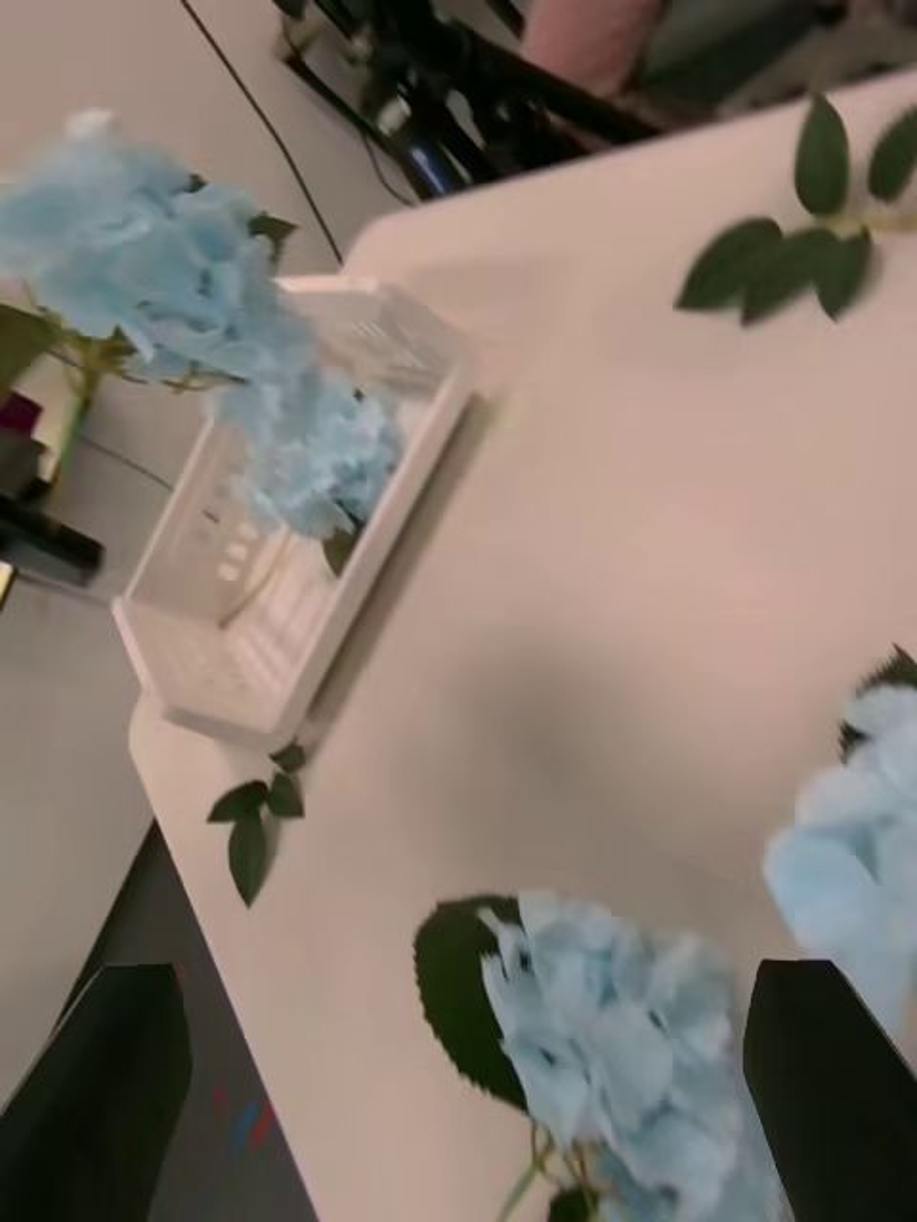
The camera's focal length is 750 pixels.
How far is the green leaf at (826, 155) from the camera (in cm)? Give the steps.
Real span: about 2.6 cm
Edge pixels: (797, 155), (849, 155)
Span in pixels = 849 - 797 = 52 px
Distance from the camera = focal length * real span / span in pixels = 750 * 2.6 / 52 = 37.5 cm
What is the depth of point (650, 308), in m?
0.488
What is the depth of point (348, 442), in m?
0.585
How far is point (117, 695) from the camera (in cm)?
241.5
